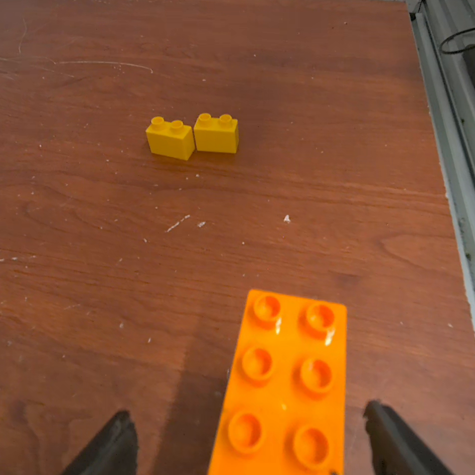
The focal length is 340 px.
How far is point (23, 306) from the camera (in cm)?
18.2
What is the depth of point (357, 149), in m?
0.262
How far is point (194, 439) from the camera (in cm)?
14.2
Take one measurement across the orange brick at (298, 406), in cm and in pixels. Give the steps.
Actual size ≈ 3.3 cm
Edge pixels: (223, 404), (344, 408)
Size in the image = sqrt((344 - 223)^2 + (408 - 404)^2) = 121 px
